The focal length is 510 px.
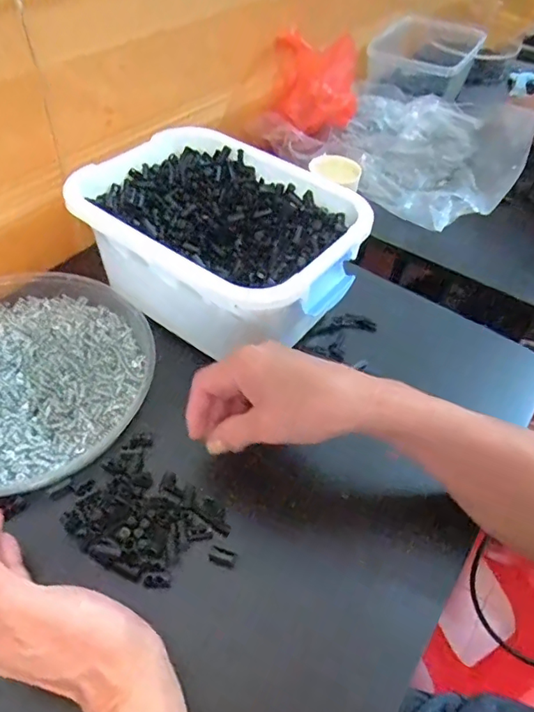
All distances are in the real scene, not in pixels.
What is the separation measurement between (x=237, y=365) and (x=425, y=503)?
0.229 metres

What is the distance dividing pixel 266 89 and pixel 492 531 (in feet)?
1.952

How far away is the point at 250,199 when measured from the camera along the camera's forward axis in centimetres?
52.3

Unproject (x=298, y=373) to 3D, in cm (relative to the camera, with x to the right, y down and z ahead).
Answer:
(2.2, 1.2, 34.9)

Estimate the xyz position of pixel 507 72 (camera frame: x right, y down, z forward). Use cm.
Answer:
(48.8, -57.5, 102.7)

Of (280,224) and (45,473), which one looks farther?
(280,224)

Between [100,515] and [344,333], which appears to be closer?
[100,515]

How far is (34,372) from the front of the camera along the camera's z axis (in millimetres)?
436

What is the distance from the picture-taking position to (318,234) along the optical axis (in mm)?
476

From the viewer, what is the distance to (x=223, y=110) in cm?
67.5

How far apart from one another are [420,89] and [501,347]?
23.12 inches

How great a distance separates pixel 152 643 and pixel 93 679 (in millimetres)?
35

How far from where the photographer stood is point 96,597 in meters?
0.276

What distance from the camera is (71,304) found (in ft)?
1.640

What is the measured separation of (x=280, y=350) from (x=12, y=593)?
21.4cm

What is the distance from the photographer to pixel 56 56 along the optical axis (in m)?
0.468

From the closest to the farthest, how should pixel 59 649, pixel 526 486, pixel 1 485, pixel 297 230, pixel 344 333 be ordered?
pixel 59 649, pixel 526 486, pixel 1 485, pixel 297 230, pixel 344 333

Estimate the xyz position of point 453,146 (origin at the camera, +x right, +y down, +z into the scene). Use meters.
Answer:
(0.271, -0.306, 0.737)

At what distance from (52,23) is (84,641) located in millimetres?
492

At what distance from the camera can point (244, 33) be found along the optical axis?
1.993 feet

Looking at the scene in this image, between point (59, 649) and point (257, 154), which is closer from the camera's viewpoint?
point (59, 649)

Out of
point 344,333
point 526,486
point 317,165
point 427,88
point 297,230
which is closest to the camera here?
point 526,486

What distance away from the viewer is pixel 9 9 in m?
0.410
